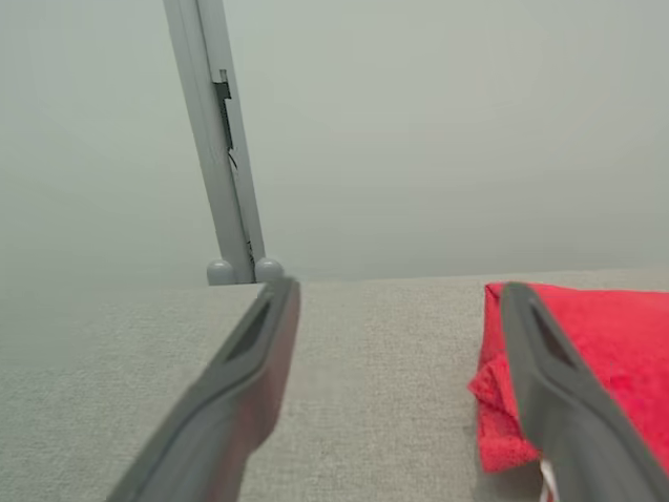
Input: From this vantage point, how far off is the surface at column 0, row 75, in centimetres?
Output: Roughly 69.1 centimetres.
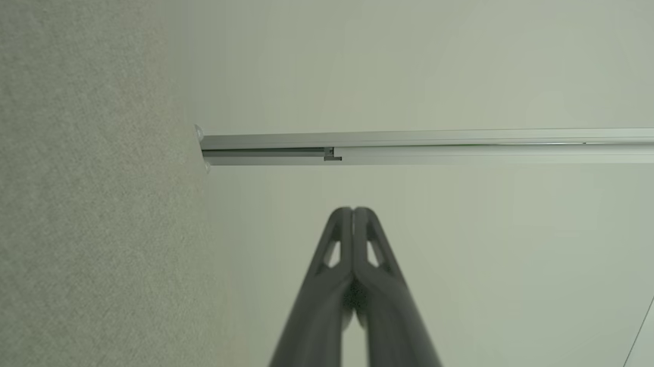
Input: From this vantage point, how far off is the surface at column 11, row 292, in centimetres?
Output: Roughly 17.7 centimetres.
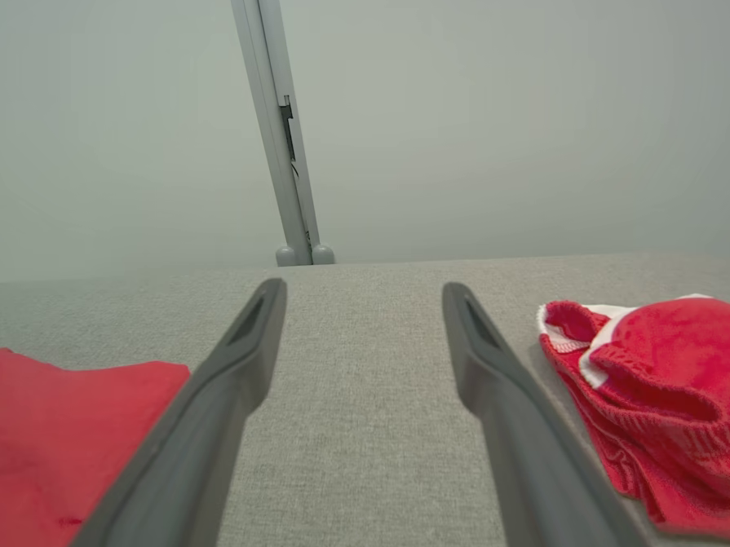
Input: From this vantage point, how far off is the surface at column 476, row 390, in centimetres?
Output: Roughly 8.0 centimetres.
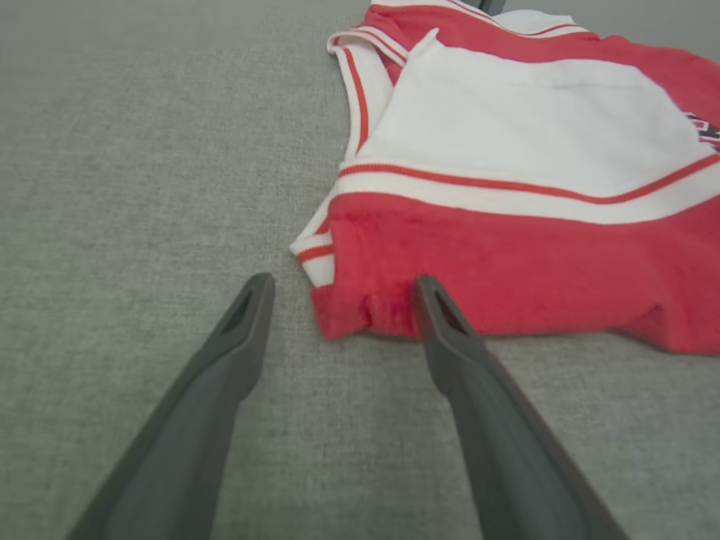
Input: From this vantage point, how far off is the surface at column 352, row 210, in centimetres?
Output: Roughly 11.7 centimetres.
